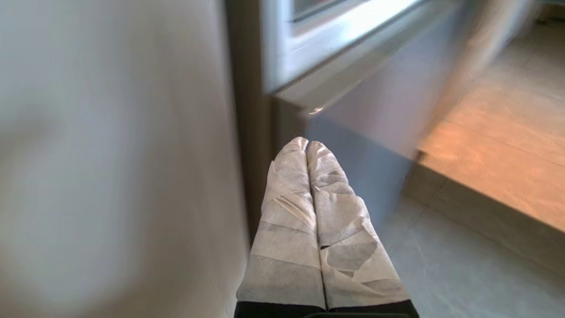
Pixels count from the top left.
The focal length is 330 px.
farthest of the point at (370, 83) and the point at (459, 10) = point at (459, 10)
measured depth of the point at (425, 267) (centimetres) = 110.7
viewer distance to the point at (105, 306) (centimetres) = 37.1
true distance the point at (370, 83) to the point at (242, 87) (centimetres) = 17.8
